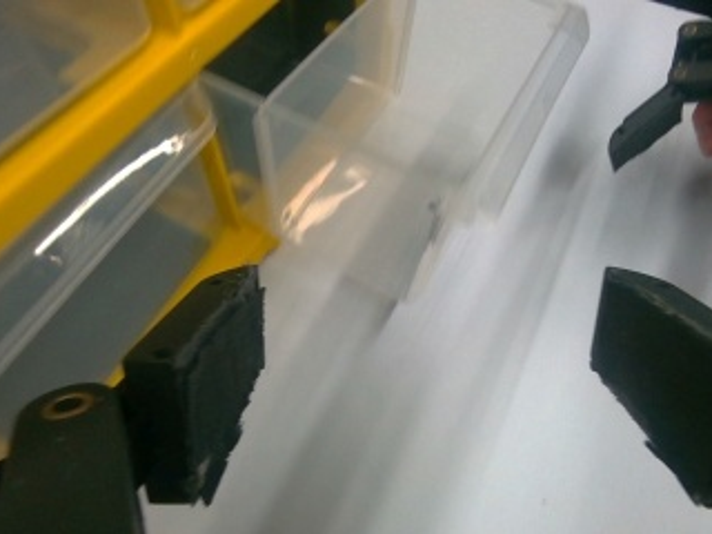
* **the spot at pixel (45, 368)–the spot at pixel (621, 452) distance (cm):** 22.3
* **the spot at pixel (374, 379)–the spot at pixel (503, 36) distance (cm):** 16.5
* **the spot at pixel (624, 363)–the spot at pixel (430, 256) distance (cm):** 9.6
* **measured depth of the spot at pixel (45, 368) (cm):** 15.8
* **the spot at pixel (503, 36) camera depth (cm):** 21.4
